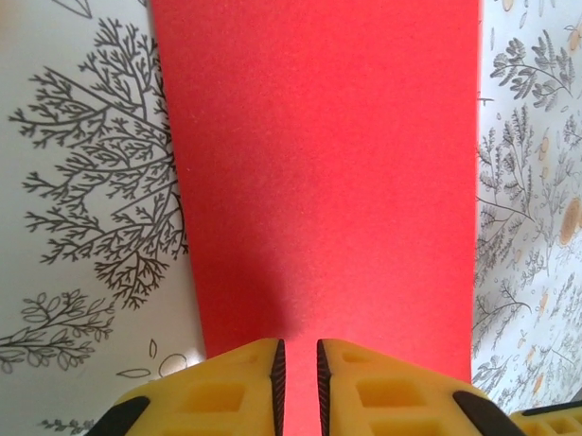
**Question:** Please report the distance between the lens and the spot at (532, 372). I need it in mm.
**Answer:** 318 millimetres

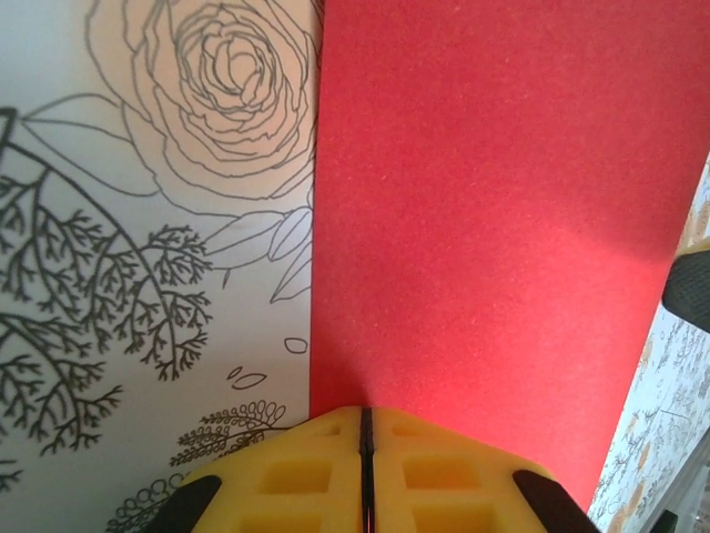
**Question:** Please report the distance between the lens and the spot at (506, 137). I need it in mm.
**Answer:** 90 millimetres

